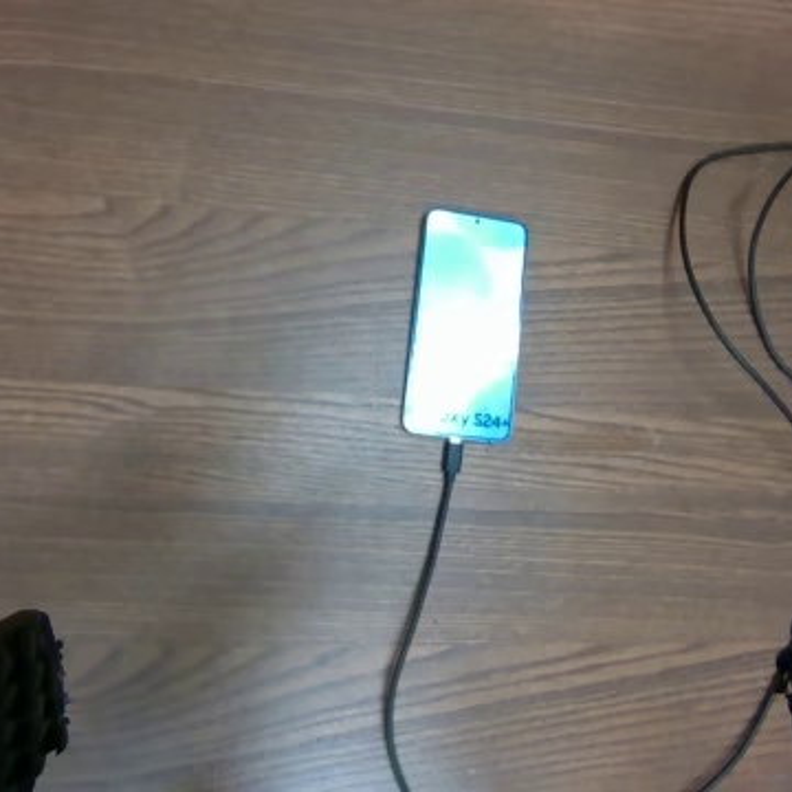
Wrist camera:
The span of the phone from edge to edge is 7.6 centimeters.
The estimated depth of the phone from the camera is 49.1 centimeters.
